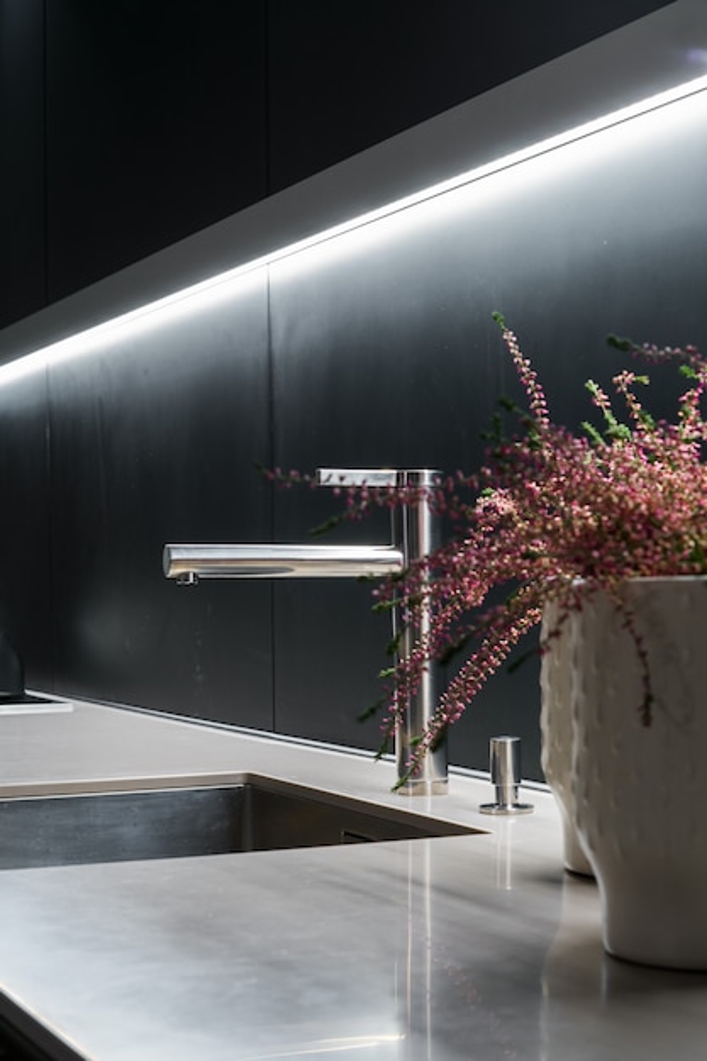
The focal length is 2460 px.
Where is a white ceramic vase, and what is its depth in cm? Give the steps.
Position in the image: (558, 734)
Edges: (548, 605), (572, 870)
Span in the image = sqrt((572 - 548)**2 + (870 - 605)**2) = 266 px
Real span ~ 18.1 cm
Depth = focal length * real span / span in the image = 2460 * 18.1 / 266 = 167.4 cm
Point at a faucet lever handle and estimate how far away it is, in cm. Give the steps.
Position in the image: (356, 477)
Edges: (317, 477), (397, 477)
Span in the image = 397 - 317 = 80 px
Real span ~ 6.5 cm
Depth = focal length * real span / span in the image = 2460 * 6.5 / 80 = 199.9 cm
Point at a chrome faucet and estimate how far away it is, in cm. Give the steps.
Position in the image: (353, 566)
Edges: (319, 468), (445, 790)
Span in the image = sqrt((445 - 319)**2 + (790 - 468)**2) = 346 px
Real span ~ 29.1 cm
Depth = focal length * real span / span in the image = 2460 * 29.1 / 346 = 206.9 cm
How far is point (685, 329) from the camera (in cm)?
195.6
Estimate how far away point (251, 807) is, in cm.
219.2
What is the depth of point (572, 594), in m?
1.445
